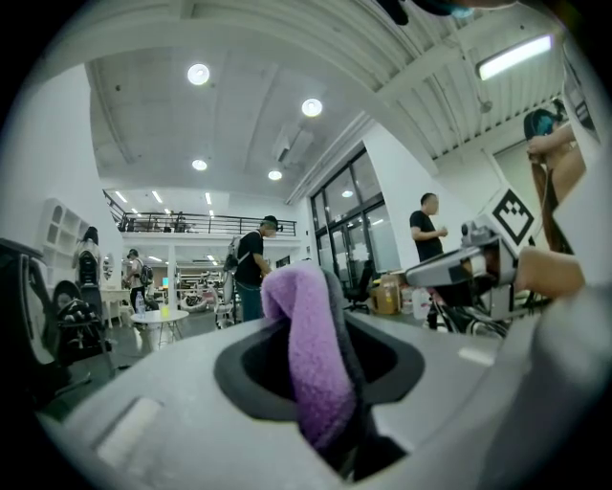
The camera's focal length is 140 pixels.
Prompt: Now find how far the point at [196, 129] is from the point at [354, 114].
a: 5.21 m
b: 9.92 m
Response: a: 5.21 m

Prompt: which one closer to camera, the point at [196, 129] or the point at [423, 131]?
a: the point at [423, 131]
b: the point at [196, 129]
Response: a: the point at [423, 131]

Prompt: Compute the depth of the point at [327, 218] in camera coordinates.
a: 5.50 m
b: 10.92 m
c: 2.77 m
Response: a: 5.50 m

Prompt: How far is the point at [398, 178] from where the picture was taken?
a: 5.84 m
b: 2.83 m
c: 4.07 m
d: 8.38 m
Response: b: 2.83 m

